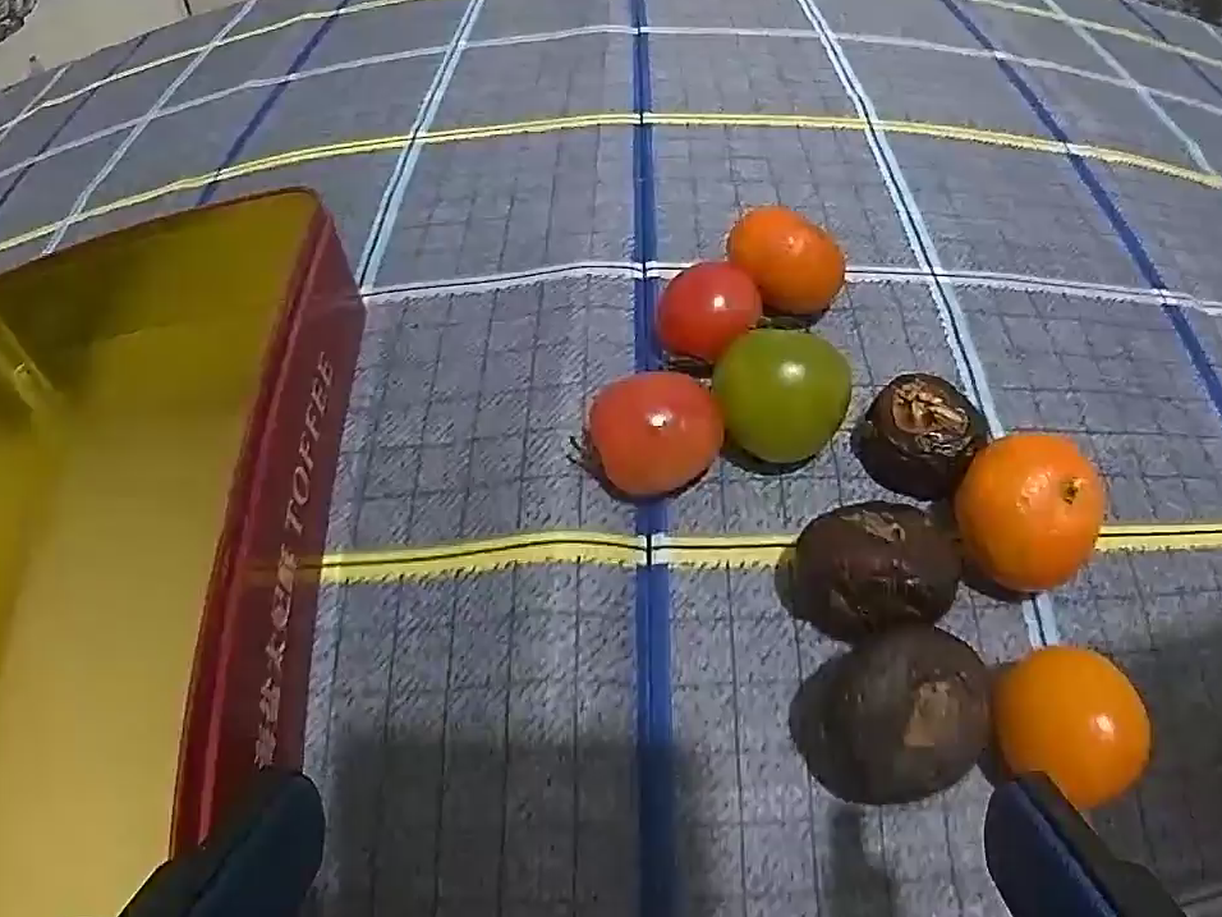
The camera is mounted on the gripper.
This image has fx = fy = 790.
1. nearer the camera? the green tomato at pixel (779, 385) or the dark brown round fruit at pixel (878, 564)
the dark brown round fruit
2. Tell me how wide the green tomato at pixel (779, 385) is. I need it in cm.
3.5 cm
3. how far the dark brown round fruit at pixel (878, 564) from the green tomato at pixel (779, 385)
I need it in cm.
5.5 cm
